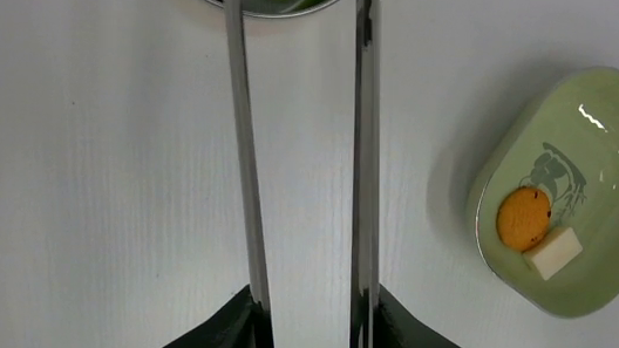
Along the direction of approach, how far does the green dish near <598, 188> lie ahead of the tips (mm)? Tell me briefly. Looks like 156 mm.
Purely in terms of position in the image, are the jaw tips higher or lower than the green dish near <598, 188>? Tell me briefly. The jaw tips are lower in the image.
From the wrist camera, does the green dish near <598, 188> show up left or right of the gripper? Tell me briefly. Right.
